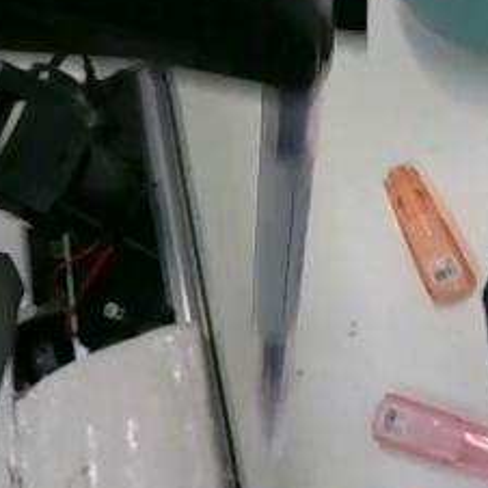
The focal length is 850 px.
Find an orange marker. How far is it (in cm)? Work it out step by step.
Position in the image: (445, 270)
Edge pixels: (395, 169), (459, 297)
Size in the image = sqrt((459 - 395)**2 + (297 - 169)**2) = 143 px
Physical size ~ 8.4 cm
Depth = focal length * physical size / size in the image = 850 * 8.4 / 143 = 49.9 cm
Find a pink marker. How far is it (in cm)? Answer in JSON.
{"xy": [407, 424], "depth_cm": 43.5}
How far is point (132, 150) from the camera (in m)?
0.594
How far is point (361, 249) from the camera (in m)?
0.498
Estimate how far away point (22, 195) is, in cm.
47.6
